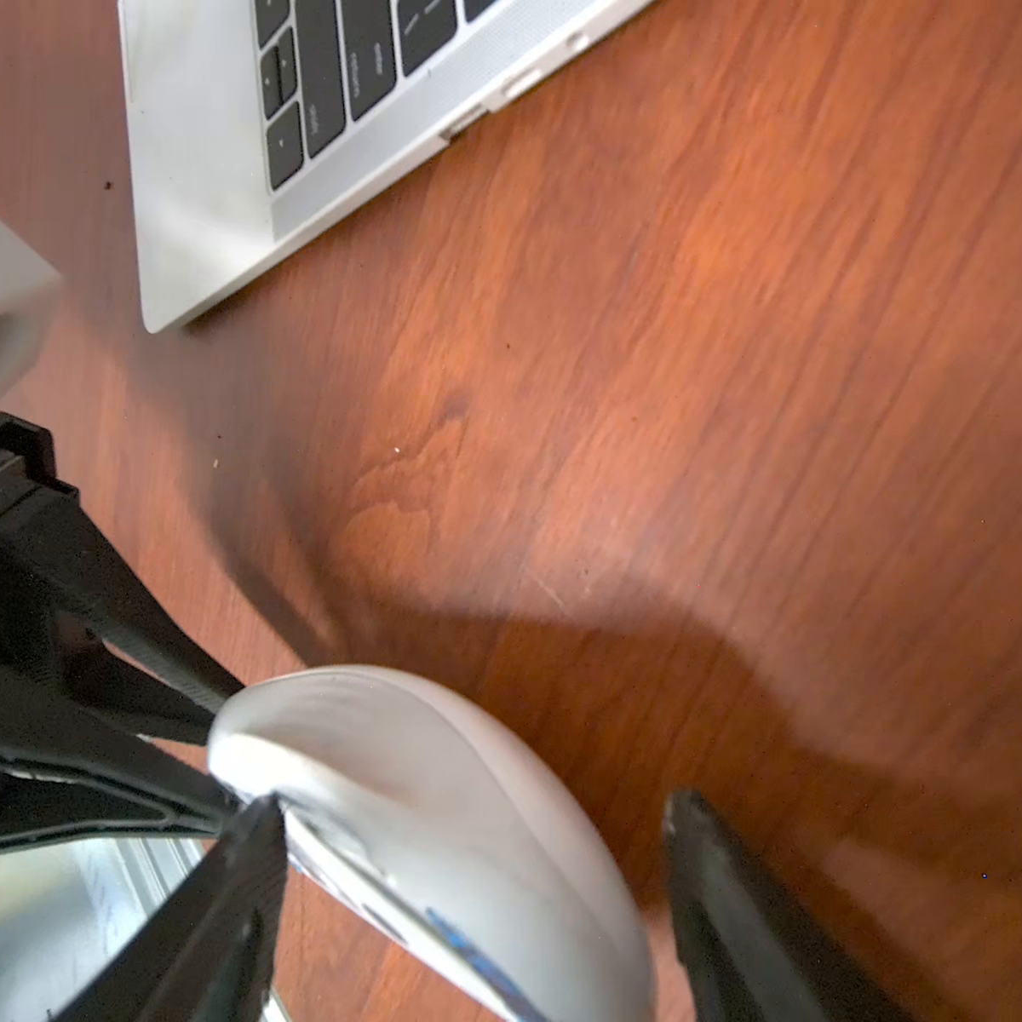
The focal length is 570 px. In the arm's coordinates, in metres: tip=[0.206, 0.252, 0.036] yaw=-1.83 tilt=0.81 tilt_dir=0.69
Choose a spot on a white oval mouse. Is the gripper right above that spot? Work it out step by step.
White oval mouse: at (439, 828)
Where the gripper would land: (490, 830)
Offset right in the image ≈ -0.003 m
Offset up in the image ≈ 0.003 m
Image right, in the arm's axes = (cos(yaw), sin(yaw)) = (cos(-1.83), sin(-1.83)) = (-0.256, -0.967)
Image up, in the arm's axes = (-sin(yaw), cos(yaw)) = (0.967, -0.256)
Move = offset right × image right + offset up × image up = -0.003 × (-0.256, -0.967) + 0.003 × (0.967, -0.256) = (0.004, 0.002) m
Goal = tip + move = (0.206, 0.252) + (0.004, 0.002) = (0.210, 0.254) m
Length of the move = √(0.004² + 0.002²) = 0.004 m
Lined up (within 0.02 m)? 0.004 < 0.02, so yes
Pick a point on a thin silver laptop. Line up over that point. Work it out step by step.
Thin silver laptop: at (291, 100)
Where the gripper would land: (490, 830)
Offset right in the image ≈ -0.087 m
Offset up in the image ≈ 0.152 m
Image right, in the arm's axes = (cos(yaw), sin(yaw)) = (cos(-1.83), sin(-1.83)) = (-0.256, -0.967)
Image up, in the arm's axes = (-sin(yaw), cos(yaw)) = (0.967, -0.256)
Move = offset right × image right + offset up × image up = -0.087 × (-0.256, -0.967) + 0.152 × (0.967, -0.256) = (0.169, 0.045) m
Goal = tip + move = (0.206, 0.252) + (0.169, 0.045) = (0.375, 0.297) m
Length of the move = √(0.169² + 0.045²) = 0.175 m
Already lined up (within 0.02 m)? 0.175 ≥ 0.02, so no
